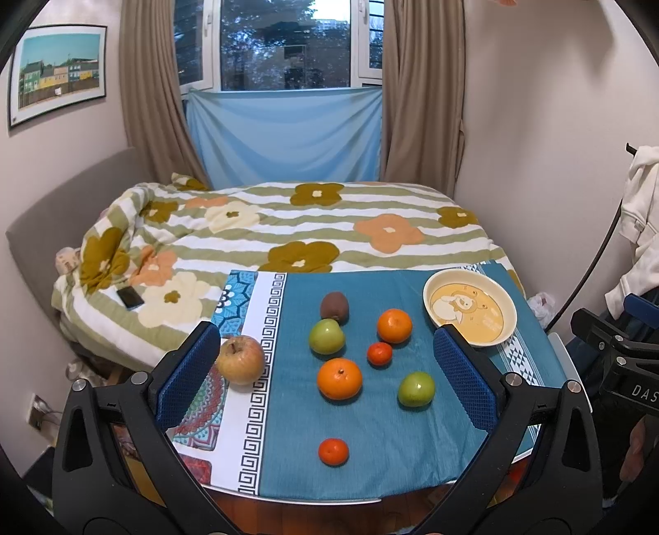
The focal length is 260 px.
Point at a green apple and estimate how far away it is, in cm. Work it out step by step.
Position in the image: (325, 337)
Endpoints: (310, 346), (341, 329)
Size in the image = √((341 - 310)² + (346 - 329)²) = 35 px
Physical size ≈ 5.2 cm
Depth = focal length × physical size / size in the image = 260 × 5.2 / 35 = 38.6 cm
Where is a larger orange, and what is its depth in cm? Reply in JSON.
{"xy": [340, 376], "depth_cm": 29.8}
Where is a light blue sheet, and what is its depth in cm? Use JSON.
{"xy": [250, 138], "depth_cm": 148.3}
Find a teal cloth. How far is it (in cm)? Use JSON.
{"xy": [401, 450], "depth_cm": 24.1}
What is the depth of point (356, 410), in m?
0.297
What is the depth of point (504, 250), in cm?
104.9
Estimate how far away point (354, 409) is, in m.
0.298
